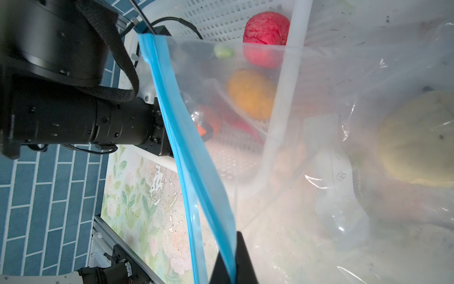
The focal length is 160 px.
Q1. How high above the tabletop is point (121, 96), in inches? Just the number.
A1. 7.7

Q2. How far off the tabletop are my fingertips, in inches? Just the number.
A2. 7.0

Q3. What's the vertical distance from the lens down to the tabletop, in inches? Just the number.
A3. 10.2

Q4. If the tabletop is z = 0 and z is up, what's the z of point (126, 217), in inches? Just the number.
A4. 0.0

